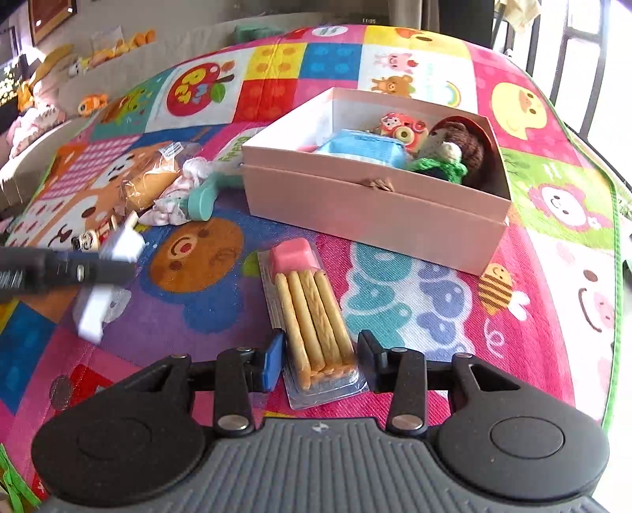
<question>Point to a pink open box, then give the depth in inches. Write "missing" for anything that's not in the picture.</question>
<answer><371, 201>, 7.7 in</answer>
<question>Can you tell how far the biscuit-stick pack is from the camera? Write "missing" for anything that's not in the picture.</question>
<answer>Around 5.7 in.</answer>
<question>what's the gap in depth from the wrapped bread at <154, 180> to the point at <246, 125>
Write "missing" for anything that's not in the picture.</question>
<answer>6.7 in more distance.</answer>
